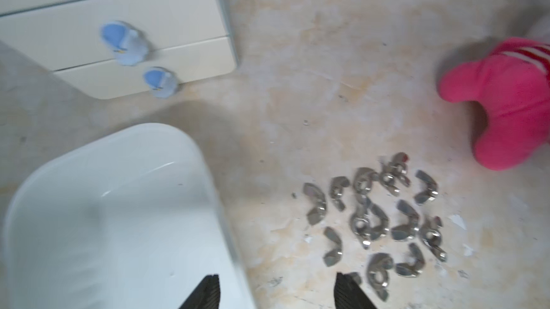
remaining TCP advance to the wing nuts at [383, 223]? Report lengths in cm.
10.9 cm.
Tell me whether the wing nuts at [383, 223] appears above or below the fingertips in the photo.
In the photo, the wing nuts at [383, 223] is above the fingertips.
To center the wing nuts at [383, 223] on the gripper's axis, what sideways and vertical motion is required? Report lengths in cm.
You'd move 10.5 cm right and 6.4 cm down.
